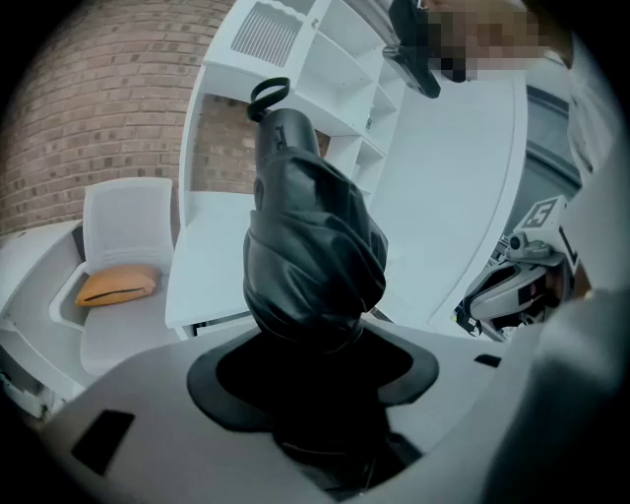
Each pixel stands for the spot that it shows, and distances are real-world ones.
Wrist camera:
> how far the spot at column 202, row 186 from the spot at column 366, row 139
I'd say 85.1 centimetres.
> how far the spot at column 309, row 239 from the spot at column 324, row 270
I'd say 1.6 centimetres.
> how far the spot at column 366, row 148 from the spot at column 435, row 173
I'd say 58.4 centimetres.
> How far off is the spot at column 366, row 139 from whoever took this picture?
Approximately 65.6 centimetres.
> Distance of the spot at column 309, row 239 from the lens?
Looks like 7.0 centimetres.
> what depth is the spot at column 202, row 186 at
The spot at column 202, row 186 sits about 57.0 centimetres away.
